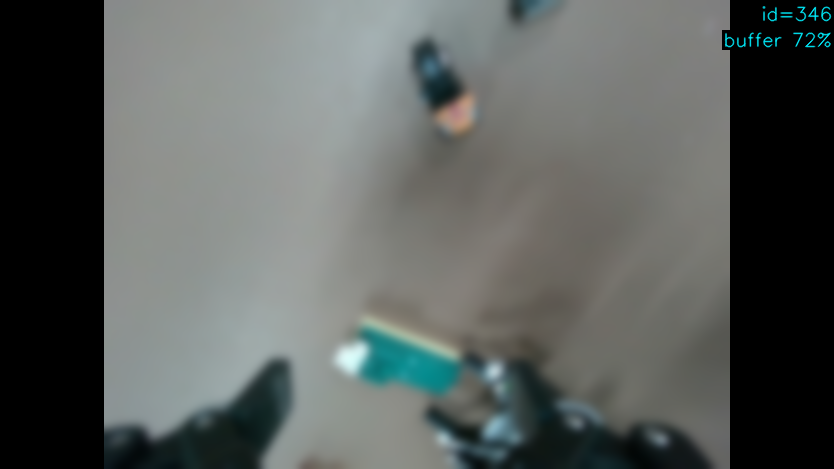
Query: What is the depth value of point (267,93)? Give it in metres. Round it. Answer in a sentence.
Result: Looking through the camera, point (267,93) is about 0.33 m away.
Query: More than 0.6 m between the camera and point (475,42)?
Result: Nope
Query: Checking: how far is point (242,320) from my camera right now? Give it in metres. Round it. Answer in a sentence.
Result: From the lens, point (242,320) is about 0.42 m away.
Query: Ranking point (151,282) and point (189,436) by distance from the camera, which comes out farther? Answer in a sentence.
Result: Between point (151,282) and point (189,436), the greater distance from the camera belongs to point (151,282).
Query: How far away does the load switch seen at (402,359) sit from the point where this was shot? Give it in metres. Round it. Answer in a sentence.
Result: The distance from the camera to the load switch seen at (402,359) is 0.40 m.
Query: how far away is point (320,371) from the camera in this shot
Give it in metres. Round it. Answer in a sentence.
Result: Judging by eye, point (320,371) is 0.45 m from the camera.
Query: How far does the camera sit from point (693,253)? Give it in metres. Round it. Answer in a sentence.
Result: Point (693,253) appears at a camera distance of 0.40 m.
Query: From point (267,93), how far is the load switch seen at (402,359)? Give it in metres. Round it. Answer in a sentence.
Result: The load switch seen at (402,359) lies at a distance from point (267,93) of about 0.29 m.
